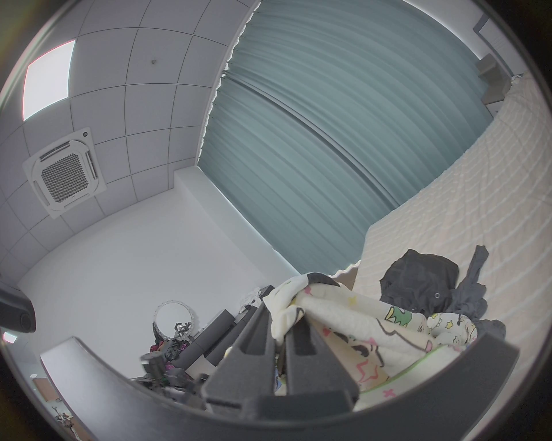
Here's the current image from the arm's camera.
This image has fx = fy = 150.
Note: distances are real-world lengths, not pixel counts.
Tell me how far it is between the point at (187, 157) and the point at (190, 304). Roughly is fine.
approximately 2.3 m
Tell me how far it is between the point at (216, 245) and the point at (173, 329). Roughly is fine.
approximately 1.3 m
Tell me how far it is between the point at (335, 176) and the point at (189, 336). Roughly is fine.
approximately 2.4 m
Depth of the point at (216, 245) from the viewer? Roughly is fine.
approximately 2.2 m
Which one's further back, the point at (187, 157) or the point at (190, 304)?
the point at (187, 157)
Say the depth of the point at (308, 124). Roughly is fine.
approximately 1.2 m
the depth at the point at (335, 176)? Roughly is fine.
approximately 1.3 m
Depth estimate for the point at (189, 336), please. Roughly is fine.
approximately 1.3 m
